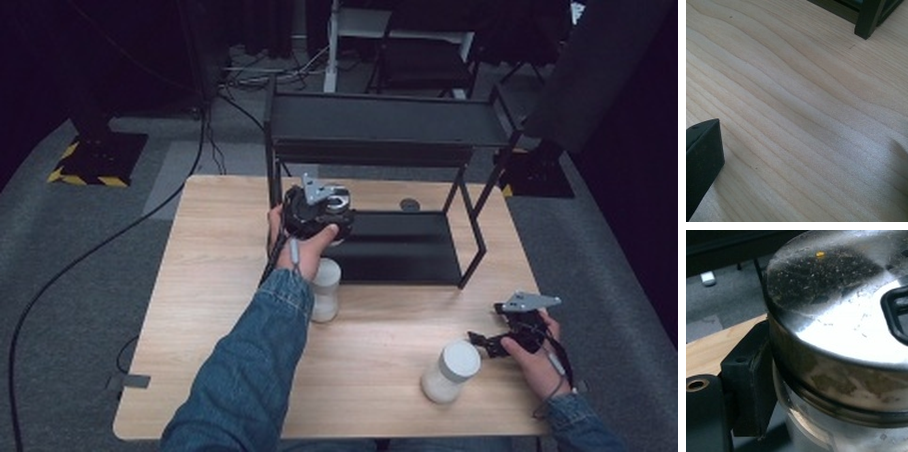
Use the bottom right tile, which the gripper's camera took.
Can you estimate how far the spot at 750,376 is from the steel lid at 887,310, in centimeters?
Around 4.4cm, point to point.

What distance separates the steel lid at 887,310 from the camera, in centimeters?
Roughly 6.0cm.

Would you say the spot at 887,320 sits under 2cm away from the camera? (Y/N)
N

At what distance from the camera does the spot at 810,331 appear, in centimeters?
I'd say 6.0cm.

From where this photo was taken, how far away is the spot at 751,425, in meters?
It's roughly 0.085m from the lens.

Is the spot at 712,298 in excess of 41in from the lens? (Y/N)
Y

